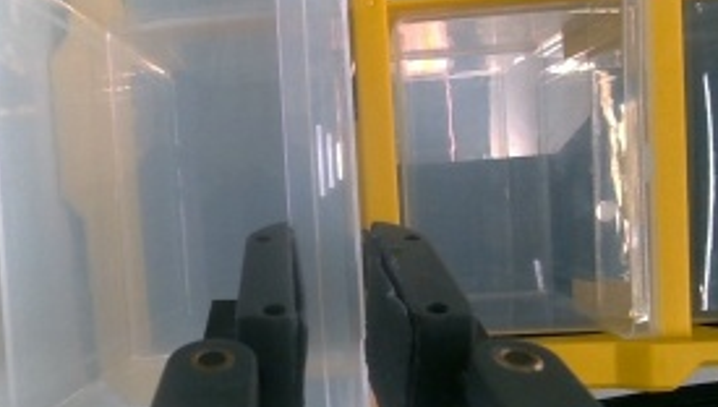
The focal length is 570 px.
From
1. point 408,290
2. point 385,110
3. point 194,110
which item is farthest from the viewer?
point 385,110

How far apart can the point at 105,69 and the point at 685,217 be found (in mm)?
193

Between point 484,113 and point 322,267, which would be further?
point 484,113

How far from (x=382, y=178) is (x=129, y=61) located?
0.295ft

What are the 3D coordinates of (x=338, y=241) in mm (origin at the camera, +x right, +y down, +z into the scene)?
(-3, 6, 85)

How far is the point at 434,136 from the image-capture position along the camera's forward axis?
20.3cm

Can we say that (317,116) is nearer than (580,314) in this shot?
Yes

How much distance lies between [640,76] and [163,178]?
0.526 ft

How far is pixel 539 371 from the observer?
70mm

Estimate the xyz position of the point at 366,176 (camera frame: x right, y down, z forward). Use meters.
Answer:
(0.002, -0.009, 0.198)

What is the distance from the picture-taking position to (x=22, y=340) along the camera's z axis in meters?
0.142

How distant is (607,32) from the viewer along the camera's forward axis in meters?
0.209

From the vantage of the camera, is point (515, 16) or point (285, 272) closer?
point (285, 272)

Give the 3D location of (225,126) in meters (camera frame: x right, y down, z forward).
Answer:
(-0.041, -0.024, 0.172)

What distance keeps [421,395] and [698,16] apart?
20.0 centimetres

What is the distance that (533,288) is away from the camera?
20.8cm

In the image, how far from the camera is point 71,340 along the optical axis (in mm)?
163

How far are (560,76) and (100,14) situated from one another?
15.2cm

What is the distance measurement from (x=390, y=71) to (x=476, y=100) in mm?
31

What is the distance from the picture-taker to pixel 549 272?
0.209 meters

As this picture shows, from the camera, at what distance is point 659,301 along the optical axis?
0.663 feet

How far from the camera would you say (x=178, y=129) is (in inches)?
6.74

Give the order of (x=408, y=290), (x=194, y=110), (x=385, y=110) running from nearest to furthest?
(x=408, y=290) → (x=194, y=110) → (x=385, y=110)
